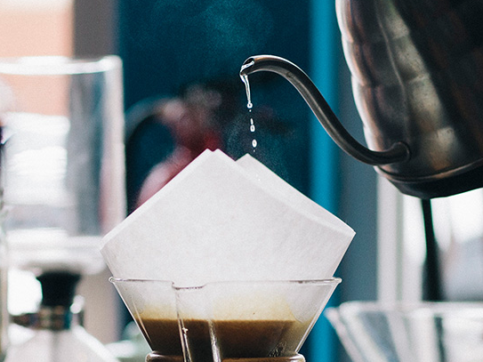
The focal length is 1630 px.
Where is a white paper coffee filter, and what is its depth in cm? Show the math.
Pixel: (226, 229)
Endpoints: (103, 238), (350, 229)
Size in the image = √((350 - 103)² + (238 - 229)²) = 247 px
True size ≈ 13.7 cm
Distance = focal length · true size / size in the image = 1630 · 13.7 / 247 = 90.4 cm
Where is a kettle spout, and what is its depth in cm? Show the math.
Pixel: (324, 111)
Endpoints: (252, 56), (396, 162)
Size in the image = √((396 - 252)² + (162 - 56)²) = 179 px
True size ≈ 10.6 cm
Distance = focal length · true size / size in the image = 1630 · 10.6 / 179 = 96.5 cm
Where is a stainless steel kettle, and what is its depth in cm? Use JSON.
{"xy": [447, 55], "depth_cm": 97.8}
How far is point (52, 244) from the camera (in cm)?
111.4
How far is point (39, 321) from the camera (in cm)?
108.5
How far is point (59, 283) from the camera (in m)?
1.092
